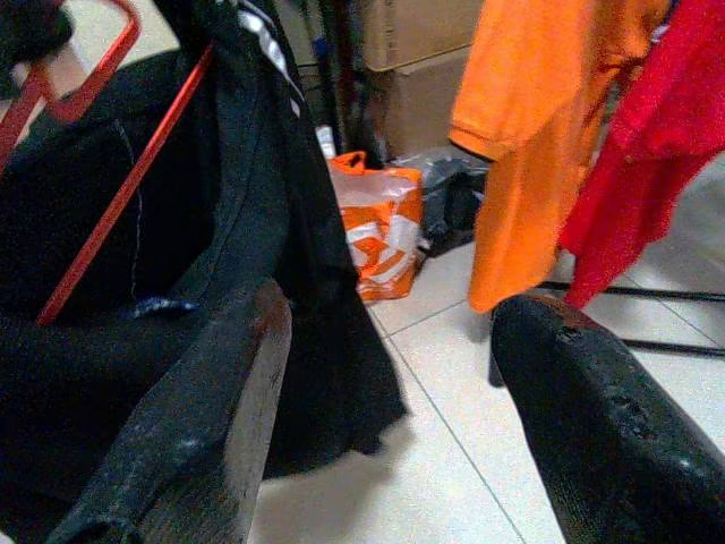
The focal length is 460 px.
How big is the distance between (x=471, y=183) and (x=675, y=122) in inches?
23.88

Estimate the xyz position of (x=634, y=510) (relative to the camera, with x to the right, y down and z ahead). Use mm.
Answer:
(35, 31, 58)

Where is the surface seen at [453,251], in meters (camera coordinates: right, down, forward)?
(0.218, -0.042, 1.072)

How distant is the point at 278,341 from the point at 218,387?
0.88 inches

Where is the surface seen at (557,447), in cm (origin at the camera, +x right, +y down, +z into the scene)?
(3.2, 2.9, 7.5)

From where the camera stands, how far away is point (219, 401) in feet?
0.20

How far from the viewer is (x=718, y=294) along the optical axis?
89.3 centimetres

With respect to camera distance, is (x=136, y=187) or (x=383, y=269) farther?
(x=383, y=269)

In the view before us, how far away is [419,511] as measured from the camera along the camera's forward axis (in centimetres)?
74.3

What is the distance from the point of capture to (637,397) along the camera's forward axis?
6.2 cm

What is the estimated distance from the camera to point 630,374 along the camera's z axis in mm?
66

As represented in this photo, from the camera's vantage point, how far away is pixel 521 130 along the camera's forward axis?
562 mm

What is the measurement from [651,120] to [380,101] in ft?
2.33

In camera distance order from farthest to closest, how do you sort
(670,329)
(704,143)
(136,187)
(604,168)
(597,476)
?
(670,329) > (604,168) > (704,143) > (136,187) > (597,476)

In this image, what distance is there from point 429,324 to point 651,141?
0.56 metres

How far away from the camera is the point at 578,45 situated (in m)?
0.55

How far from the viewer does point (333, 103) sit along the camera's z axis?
3.315 ft

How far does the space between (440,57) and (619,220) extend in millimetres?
570

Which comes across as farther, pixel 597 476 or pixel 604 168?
pixel 604 168

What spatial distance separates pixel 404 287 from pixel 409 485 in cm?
39.7

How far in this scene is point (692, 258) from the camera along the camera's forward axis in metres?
0.99

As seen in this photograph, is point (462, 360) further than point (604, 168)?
Yes

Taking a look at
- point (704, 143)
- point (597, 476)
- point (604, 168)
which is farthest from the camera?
point (604, 168)
